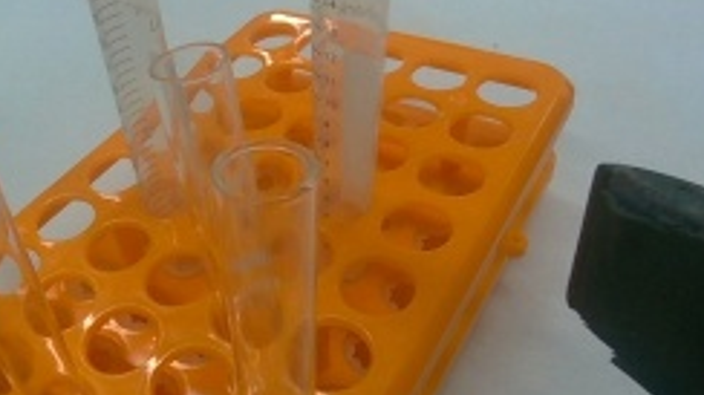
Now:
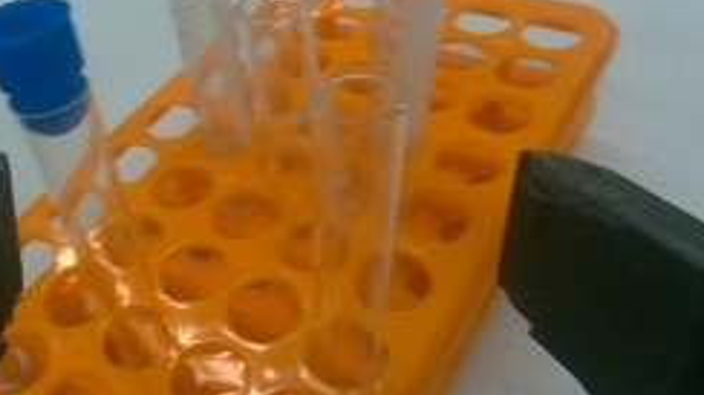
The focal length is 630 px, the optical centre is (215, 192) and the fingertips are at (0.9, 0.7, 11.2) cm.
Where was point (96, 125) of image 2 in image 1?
out of view
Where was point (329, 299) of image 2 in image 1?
[255, 378]
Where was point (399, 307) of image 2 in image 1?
[336, 383]
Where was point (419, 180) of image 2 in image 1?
[366, 244]
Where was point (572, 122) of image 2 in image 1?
[527, 183]
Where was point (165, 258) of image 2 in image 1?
[93, 324]
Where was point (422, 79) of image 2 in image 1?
[366, 140]
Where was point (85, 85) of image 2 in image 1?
out of view
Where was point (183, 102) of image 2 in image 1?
[128, 155]
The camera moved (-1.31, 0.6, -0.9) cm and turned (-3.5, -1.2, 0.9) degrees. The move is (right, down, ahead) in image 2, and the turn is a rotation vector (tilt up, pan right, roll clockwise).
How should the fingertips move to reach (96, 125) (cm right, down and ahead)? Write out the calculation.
Match in image 1: out of view, so can't triangulate
Depth ≈ 11.5 cm
Right of the camera = (x − centre x) × depth / focal length = (96 − 215) × 11.5 / 630 = -2.2 cm
Down from the camera = (y − centre y) × depth / focal length = (125 − 192) × 11.5 / 630 = -1.2 cm
From the fingertips = (right, down, depth) − fingertips = (-2.2, -1.2, 11.5) − (0.9, 0.7, 11.2) = (-3.1, -1.9, 0.3) cm
Between the fingers? maybe
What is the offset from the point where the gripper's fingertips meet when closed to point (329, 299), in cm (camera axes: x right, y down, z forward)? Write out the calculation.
Match in image 1: (255, 378)
Lens distortion: small
Without the rotation = (255, 378) rotated by (3.5, 1.2, -0.9) degrees = (270, 336)
Disparity in x = 270 − 329 = -59 px
Pixels from centre = 270 − 215 = 55 px
Depth = (focal length × move right − pixels from centre × move ahead) / disparity = (630 × (-1.31) − 55 × (-0.9)) / (-59) = (-825.3 − (-49.5)) / (-59) = -775.8 / (-59) = 13.1 cm
Right of the camera = (x − centre x) × depth / focal length = (329 − 215) × 13.1 / 630 = 2.4 cm
Down from the camera = (y − centre y) × depth / focal length = (299 − 192) × 13.1 / 630 = 2.2 cm
From the fingertips = (right, down, depth) − fingertips = (2.4, 2.2, 13.1) − (0.9, 0.7, 11.2) = (1.5, 1.5, 1.9) cm
Between the fingers? no
